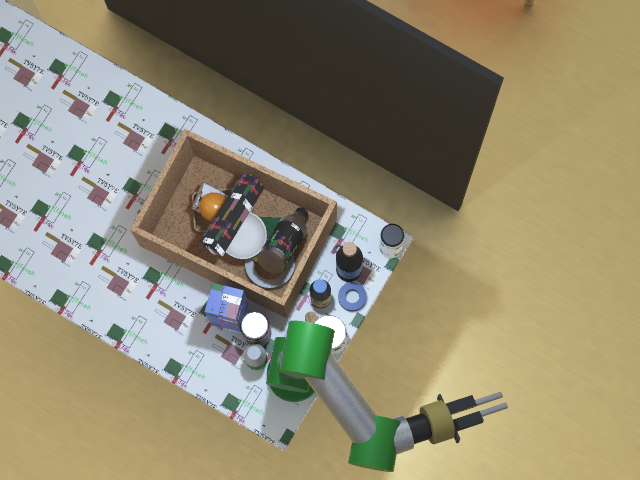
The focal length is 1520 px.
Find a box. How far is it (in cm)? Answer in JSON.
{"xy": [226, 307], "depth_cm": 328.8}
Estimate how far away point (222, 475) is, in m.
4.284
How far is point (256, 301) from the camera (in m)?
3.449
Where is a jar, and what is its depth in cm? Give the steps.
Location: (255, 328)
Edges: (255, 312), (255, 343)
Size in the image = 343 − 312 = 31 px
Physical size ≈ 6.9 cm
Depth = focal length × physical size / size in the image = 1520 × 6.9 / 31 = 338.3 cm
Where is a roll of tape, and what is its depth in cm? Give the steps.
Location: (348, 288)
Edges: (352, 282), (352, 311)
Size in the image = 311 − 282 = 29 px
Physical size ≈ 6.7 cm
Depth = focal length × physical size / size in the image = 1520 × 6.7 / 29 = 351.2 cm
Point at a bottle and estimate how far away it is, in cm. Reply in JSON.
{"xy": [320, 293], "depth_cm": 333.8}
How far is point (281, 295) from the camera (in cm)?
348.0
